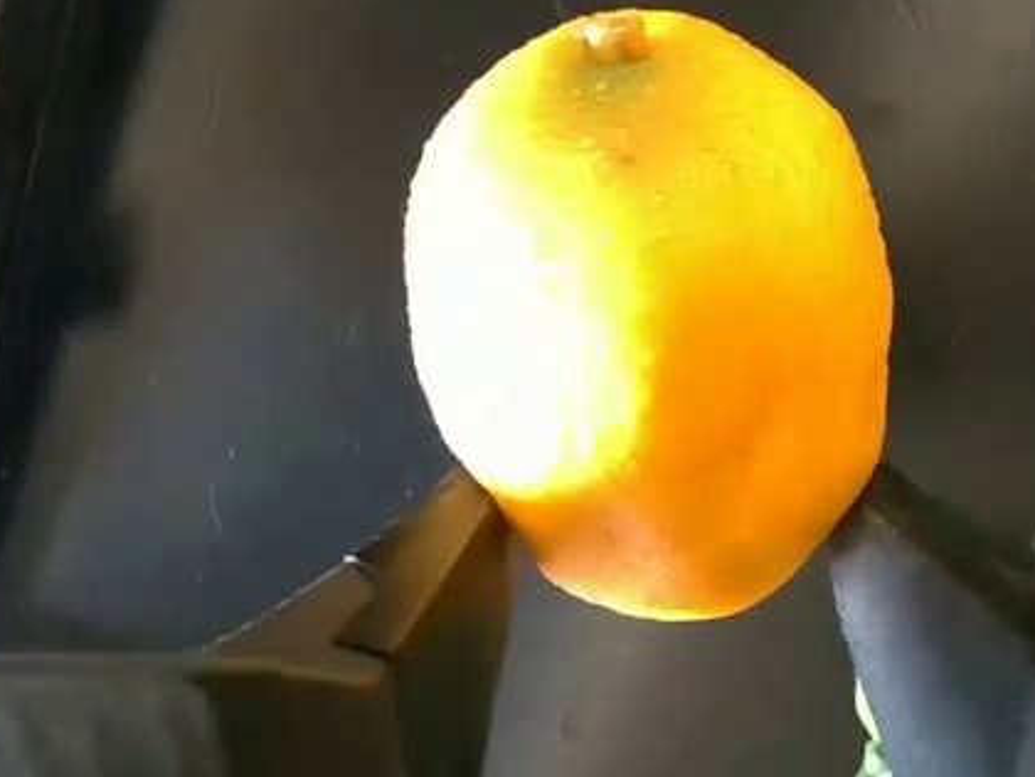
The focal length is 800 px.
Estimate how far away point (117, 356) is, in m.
0.150
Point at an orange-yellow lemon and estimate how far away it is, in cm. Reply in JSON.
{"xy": [646, 304], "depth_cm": 7.2}
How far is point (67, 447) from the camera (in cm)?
15.9
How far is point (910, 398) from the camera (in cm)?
12.6
